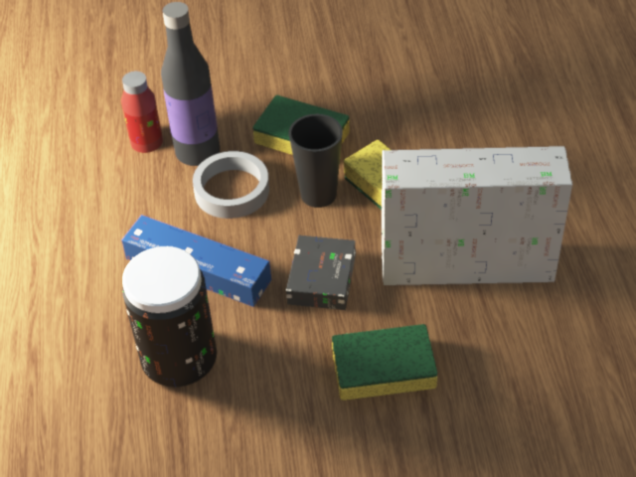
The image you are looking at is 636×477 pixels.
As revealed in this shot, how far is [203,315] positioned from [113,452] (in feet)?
0.579

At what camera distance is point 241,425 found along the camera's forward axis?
1.262 m

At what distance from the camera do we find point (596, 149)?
152.0cm

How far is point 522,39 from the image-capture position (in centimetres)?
167.2

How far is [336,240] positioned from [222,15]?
50.3cm

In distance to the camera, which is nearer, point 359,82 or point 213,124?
point 213,124

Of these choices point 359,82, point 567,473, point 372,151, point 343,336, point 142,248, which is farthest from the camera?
point 359,82

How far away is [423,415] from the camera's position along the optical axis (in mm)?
1262

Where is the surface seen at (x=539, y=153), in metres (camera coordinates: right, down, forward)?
(0.244, -0.094, 1.284)

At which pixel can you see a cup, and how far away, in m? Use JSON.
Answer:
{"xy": [317, 162], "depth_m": 1.398}

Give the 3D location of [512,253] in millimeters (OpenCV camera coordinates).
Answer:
(223, 18, 1339)

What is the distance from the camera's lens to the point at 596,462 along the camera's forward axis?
47.92 inches

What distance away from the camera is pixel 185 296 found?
1194 millimetres

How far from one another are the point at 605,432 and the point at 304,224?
447 mm

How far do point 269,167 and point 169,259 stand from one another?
12.98 inches

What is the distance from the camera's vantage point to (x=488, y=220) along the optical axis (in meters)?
1.295

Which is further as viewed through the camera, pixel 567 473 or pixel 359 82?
pixel 359 82

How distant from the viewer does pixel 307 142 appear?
1448 millimetres
